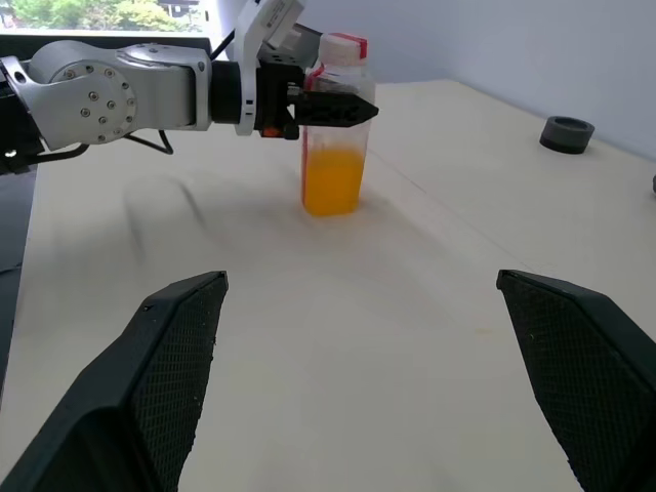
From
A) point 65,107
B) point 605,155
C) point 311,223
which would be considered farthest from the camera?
point 605,155

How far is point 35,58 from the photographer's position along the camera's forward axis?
0.276m

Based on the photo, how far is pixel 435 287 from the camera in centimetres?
32.7

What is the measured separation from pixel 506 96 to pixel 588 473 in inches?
31.57

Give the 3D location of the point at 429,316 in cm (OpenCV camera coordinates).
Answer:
(7.7, 5.2, 29.9)

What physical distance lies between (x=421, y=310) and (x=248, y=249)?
0.502 ft

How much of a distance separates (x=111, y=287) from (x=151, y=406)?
283 millimetres

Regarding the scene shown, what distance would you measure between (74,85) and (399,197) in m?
0.310

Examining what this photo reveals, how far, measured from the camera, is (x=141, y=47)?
314mm

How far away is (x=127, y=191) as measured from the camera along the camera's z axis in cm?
41.9

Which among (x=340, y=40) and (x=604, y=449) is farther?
(x=340, y=40)

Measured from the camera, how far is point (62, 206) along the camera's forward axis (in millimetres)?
390

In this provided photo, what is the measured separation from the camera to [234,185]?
0.441 meters

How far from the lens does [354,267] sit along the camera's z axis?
0.343 m

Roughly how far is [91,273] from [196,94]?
6.48 inches

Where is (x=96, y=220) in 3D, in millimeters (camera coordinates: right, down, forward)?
(-212, -23, 375)

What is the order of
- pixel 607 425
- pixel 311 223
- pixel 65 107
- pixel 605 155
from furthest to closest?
pixel 605 155, pixel 311 223, pixel 65 107, pixel 607 425

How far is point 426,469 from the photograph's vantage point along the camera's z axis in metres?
0.208

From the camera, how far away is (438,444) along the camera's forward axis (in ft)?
0.719

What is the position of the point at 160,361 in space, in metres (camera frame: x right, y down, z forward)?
(-0.027, 0.019, 0.065)

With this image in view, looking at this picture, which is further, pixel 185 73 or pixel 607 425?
pixel 185 73

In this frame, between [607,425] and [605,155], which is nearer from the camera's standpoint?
[607,425]

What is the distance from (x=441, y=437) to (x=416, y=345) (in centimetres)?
6.5
